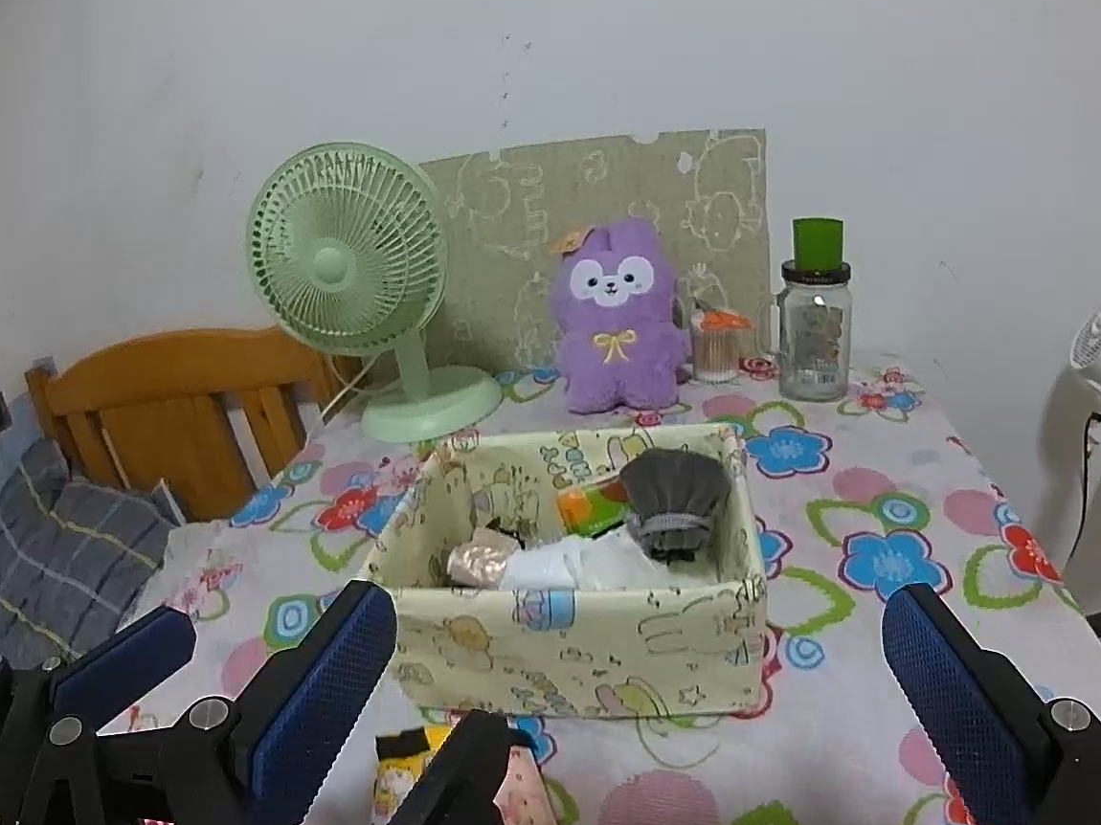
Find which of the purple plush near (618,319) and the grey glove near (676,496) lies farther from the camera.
Looks like the purple plush.

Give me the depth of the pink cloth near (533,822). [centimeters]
That's 22.5cm.

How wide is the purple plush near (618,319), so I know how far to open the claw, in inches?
5.1in

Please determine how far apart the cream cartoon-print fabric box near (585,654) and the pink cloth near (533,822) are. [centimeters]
Looks like 8.9cm.

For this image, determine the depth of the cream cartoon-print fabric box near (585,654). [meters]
It's 0.260m away.

